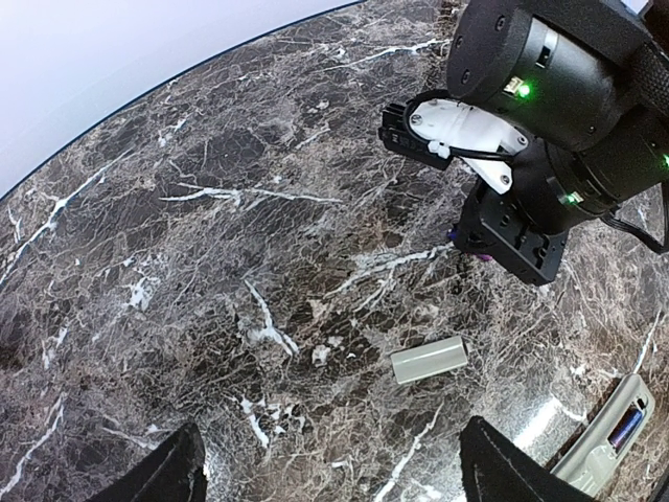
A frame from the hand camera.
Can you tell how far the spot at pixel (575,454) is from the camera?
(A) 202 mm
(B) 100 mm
A
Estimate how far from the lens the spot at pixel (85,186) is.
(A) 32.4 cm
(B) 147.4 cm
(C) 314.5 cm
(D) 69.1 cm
A
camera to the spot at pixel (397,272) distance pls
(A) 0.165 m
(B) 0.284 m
B
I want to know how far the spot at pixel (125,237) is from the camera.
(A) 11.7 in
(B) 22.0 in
A
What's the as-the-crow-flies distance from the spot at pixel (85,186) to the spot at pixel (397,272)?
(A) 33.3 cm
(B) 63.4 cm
A
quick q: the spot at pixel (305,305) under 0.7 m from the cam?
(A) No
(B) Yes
B
